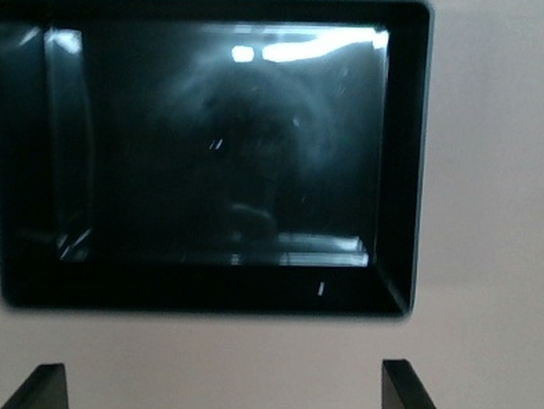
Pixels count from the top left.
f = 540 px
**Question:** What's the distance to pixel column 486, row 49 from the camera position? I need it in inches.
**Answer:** 18.2

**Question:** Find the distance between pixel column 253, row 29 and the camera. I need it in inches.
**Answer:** 18.1

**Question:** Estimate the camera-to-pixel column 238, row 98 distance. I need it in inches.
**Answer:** 18.7

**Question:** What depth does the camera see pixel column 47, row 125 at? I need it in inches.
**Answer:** 18.8

